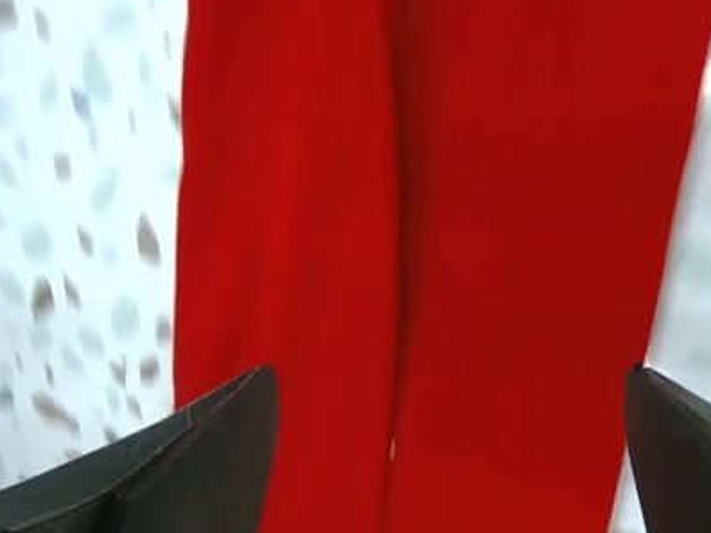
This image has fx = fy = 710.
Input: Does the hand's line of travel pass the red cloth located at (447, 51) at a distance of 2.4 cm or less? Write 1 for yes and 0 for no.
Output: 1
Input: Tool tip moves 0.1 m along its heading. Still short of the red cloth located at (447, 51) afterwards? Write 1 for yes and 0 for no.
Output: 1
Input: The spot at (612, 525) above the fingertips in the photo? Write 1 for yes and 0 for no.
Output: 0
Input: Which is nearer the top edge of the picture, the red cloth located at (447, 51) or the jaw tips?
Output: the red cloth located at (447, 51)
